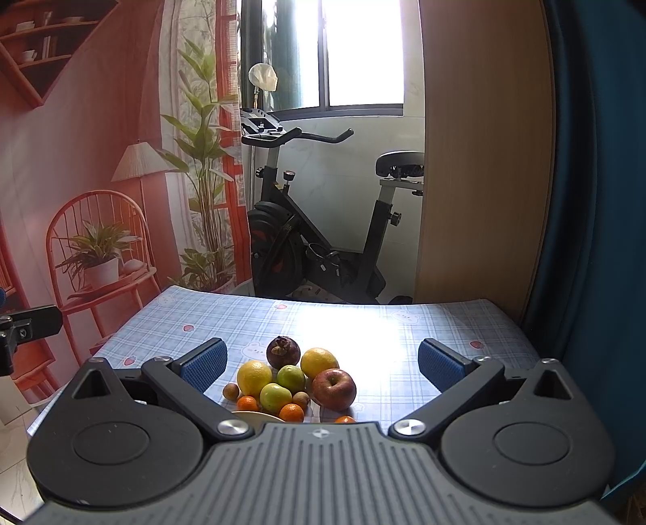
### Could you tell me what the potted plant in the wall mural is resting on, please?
On a red chair

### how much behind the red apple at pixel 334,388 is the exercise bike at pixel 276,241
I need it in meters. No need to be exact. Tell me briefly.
About 1.04 meters.

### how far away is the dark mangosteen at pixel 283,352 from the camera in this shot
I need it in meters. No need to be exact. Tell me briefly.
About 0.49 meters.

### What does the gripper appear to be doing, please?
The open gripper seems to be approaching the group of fruit, perhaps to pick one up.

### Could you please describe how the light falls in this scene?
Bright daylight comes through the window at the back and leaves a strong glare on the table.

